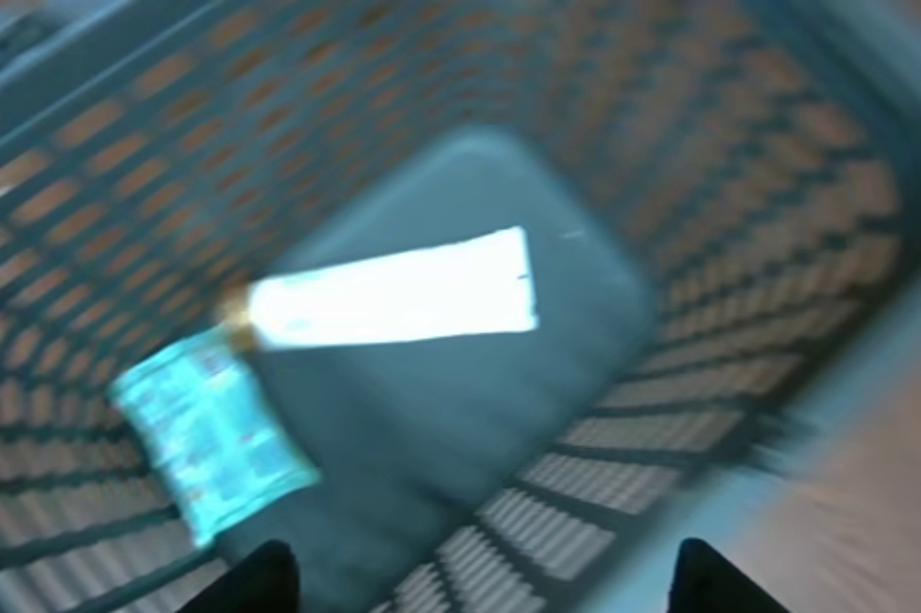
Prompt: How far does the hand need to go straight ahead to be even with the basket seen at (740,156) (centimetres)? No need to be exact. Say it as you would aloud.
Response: Twenty-six centimetres.

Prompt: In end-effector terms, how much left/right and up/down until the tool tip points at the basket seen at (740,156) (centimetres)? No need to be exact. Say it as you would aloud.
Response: Fourteen centimetres to the right / two centimetres up.

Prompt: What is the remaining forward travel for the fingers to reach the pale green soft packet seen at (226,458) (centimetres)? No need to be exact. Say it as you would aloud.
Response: Twenty-eight centimetres.

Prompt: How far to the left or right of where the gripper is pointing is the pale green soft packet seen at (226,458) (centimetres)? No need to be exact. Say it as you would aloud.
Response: Seventeen centimetres to the left.

